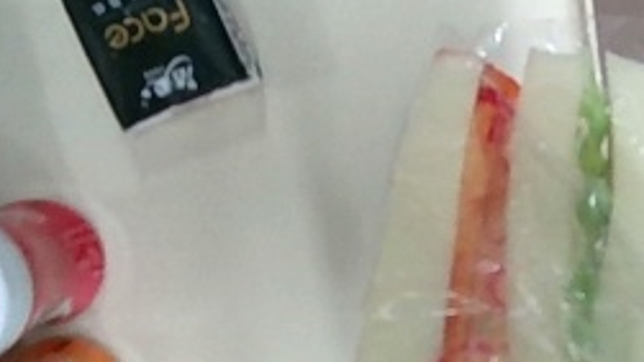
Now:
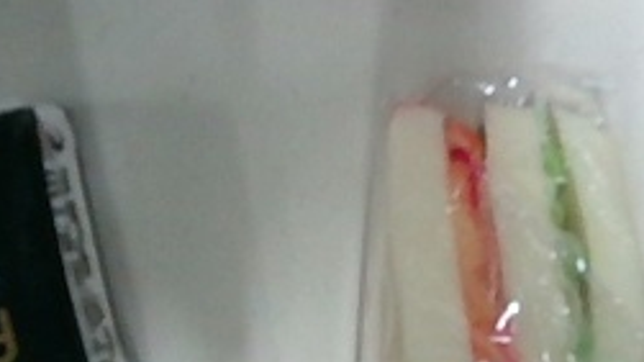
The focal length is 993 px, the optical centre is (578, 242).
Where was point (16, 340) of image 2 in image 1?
[188, 13]
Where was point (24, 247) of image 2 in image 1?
out of view
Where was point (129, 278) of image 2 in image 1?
out of view
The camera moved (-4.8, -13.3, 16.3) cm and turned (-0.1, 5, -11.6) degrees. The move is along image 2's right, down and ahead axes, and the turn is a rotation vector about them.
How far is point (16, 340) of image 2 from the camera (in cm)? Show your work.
Same point in image 1: (188, 13)
Lens distortion: small
Corrected for the turn = (188, 13) rotated by (0.1, -5, 11.6) degrees = (142, -83)
Parallax in y = -83 − 340 = -423 px
Pixels from centre = -83 − 242 = -325 px
Depth = (focal length × move down − pixels from centre × move ahead) / parallax = (993 × (-13.3) − (-325) × 16.3) / (-423) = (-13206.9 − (-5297.5)) / (-423) = -7909.4 / (-423) = 18.7 cm
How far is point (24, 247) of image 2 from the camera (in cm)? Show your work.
Same point in image 1: out of view, so can't triangulate
Depth by eye ≈ 18.4 cm
